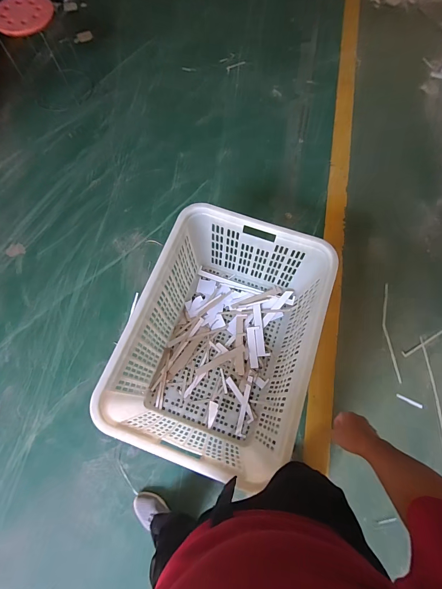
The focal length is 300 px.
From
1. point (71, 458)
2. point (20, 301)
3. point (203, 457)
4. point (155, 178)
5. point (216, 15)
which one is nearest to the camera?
point (203, 457)

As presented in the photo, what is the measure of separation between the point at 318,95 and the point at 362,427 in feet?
7.443

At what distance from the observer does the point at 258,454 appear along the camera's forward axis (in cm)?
111.9

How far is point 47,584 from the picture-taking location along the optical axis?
1.052 meters

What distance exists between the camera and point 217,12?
76.76 inches

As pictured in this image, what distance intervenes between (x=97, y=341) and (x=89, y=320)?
0.358 feet

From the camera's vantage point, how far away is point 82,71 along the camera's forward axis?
6.351 feet

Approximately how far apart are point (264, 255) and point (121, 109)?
1.486 meters

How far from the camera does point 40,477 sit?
117.1cm

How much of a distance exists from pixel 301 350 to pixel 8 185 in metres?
1.863

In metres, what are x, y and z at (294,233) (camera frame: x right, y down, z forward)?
(0.272, -0.226, 1.099)

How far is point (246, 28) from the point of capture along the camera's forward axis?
1.949 metres

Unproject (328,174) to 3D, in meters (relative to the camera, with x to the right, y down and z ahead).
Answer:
(0.612, -0.685, 1.689)

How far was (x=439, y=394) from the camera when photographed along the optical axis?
130.6cm

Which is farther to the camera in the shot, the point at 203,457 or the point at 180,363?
the point at 180,363

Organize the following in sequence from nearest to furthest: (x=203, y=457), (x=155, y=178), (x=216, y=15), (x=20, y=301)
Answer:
(x=203, y=457) → (x=20, y=301) → (x=155, y=178) → (x=216, y=15)

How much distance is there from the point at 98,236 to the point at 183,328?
69.2 cm

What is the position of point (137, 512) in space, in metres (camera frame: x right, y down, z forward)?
(-0.308, 0.807, 1.096)

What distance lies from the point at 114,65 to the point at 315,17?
4.581ft

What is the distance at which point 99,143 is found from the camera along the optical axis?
1.834 meters

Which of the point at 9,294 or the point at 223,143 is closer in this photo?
the point at 9,294

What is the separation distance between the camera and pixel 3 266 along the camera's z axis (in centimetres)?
153.6

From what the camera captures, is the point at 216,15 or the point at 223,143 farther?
the point at 216,15
